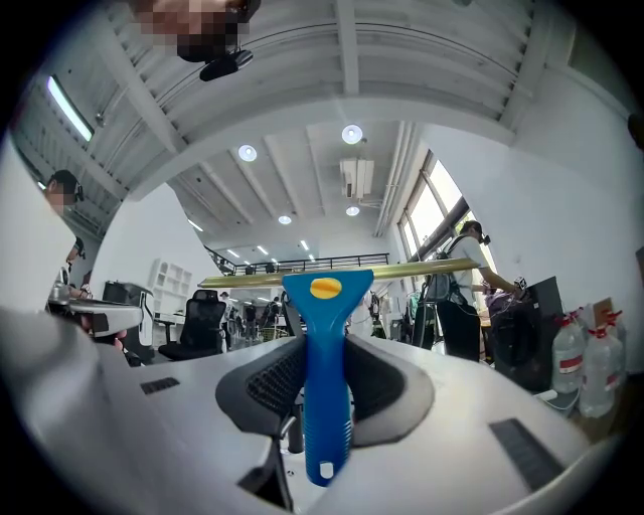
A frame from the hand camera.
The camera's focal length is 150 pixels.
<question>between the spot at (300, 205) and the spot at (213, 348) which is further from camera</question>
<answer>spot at (300, 205)</answer>
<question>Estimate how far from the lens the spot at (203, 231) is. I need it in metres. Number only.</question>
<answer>7.46</answer>
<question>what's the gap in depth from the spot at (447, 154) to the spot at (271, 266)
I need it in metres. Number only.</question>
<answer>5.14</answer>
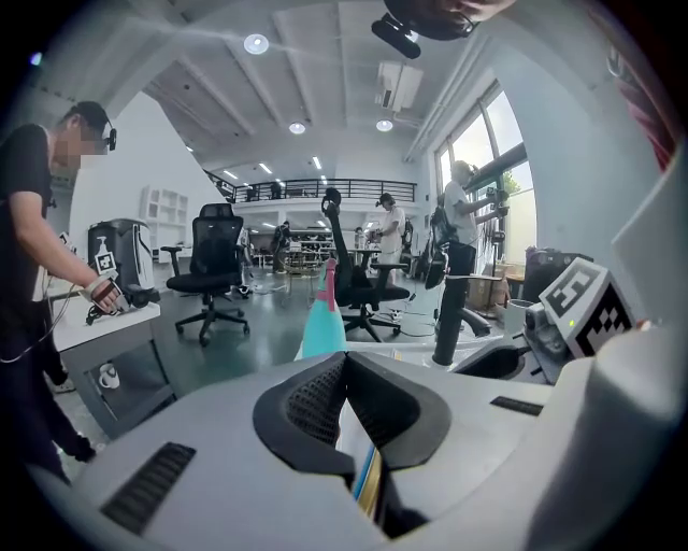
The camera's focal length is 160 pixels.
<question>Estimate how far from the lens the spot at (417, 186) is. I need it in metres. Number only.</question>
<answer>5.69</answer>
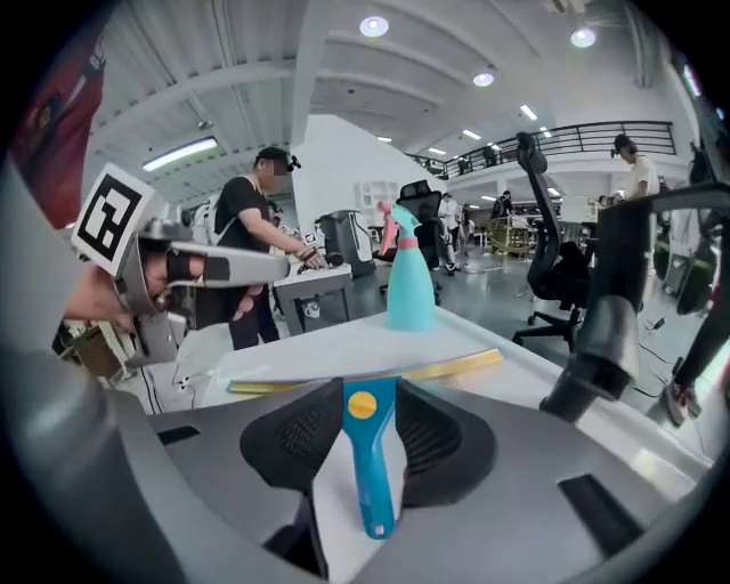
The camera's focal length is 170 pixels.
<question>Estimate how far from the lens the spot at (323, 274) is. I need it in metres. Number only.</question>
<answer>0.91</answer>
